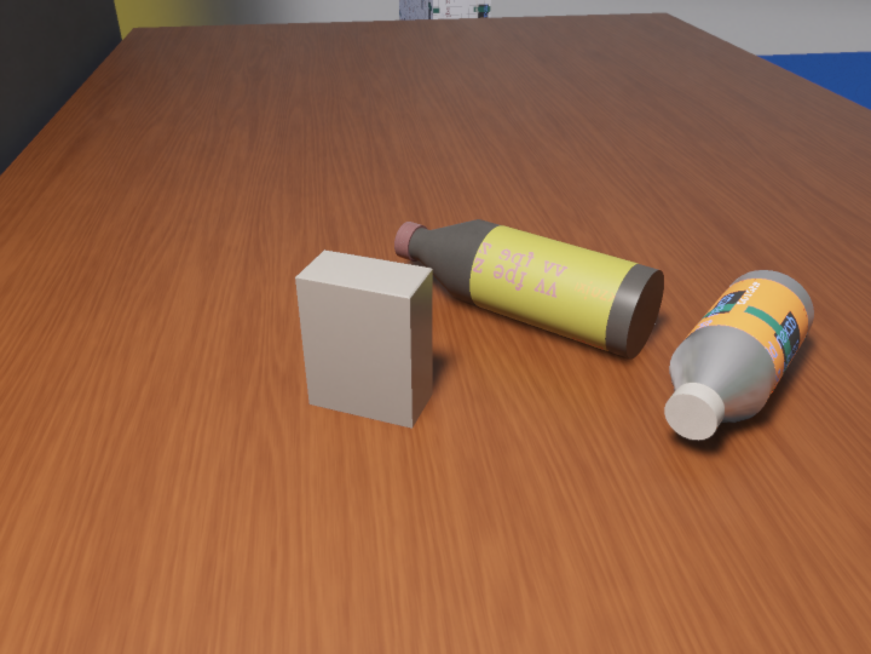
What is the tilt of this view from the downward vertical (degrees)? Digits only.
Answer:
58
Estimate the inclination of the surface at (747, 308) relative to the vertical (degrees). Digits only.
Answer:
86
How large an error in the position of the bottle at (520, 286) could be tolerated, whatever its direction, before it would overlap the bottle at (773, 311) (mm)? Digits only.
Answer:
33
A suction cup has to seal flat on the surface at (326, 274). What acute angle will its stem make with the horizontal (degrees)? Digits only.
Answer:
89
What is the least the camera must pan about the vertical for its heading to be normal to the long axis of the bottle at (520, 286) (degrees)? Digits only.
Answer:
35
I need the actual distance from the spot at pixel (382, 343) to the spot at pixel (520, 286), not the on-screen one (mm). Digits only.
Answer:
134
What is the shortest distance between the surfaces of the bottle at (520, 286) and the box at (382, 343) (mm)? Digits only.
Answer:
91
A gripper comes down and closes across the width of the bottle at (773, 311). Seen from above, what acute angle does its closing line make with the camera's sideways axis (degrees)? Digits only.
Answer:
36
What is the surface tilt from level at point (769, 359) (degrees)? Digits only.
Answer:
53
